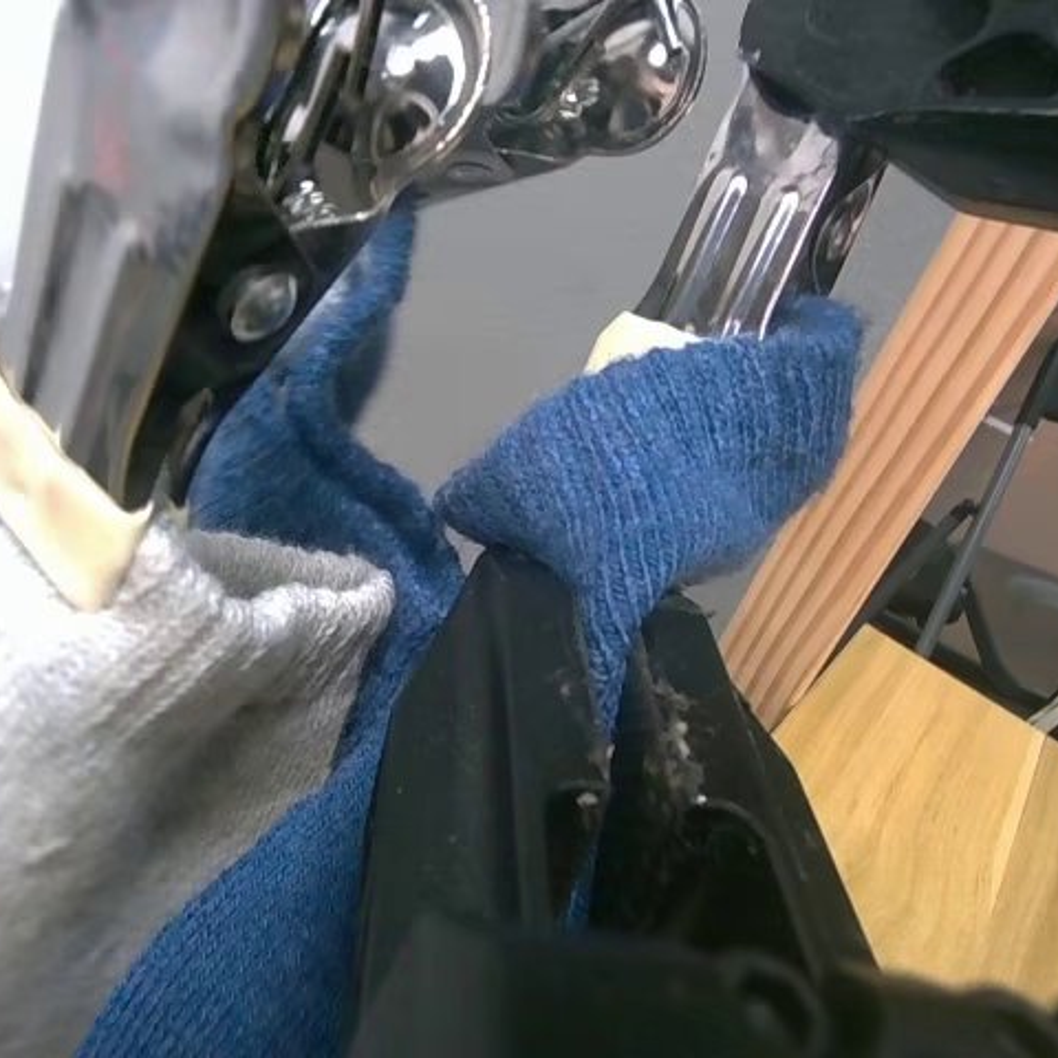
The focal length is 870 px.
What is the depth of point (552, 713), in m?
0.06
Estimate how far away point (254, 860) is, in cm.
7.0
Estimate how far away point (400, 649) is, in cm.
9.0
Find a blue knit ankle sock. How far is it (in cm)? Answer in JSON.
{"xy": [651, 474], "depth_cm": 7.7}
